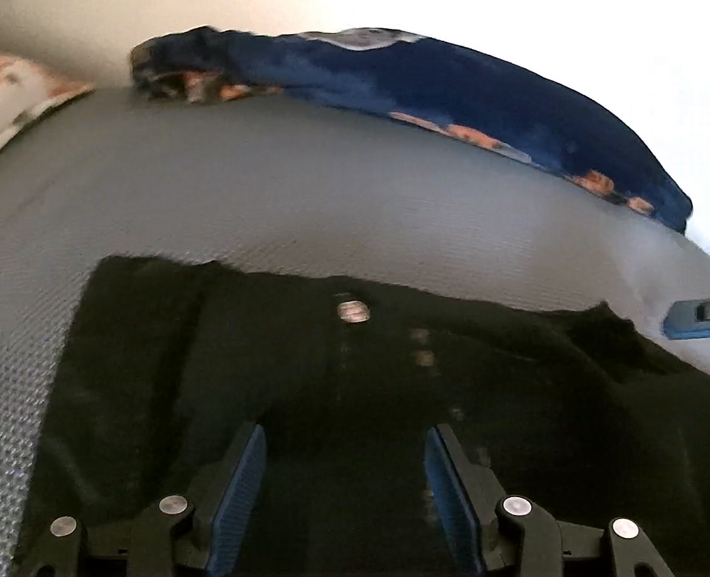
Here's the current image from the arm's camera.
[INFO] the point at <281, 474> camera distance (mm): 118
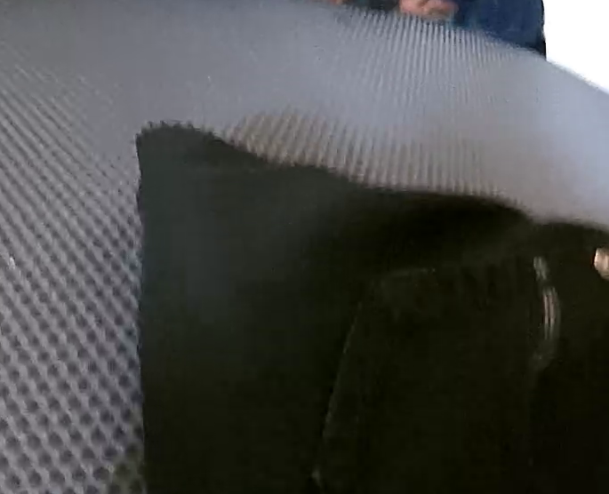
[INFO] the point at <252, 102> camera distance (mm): 267
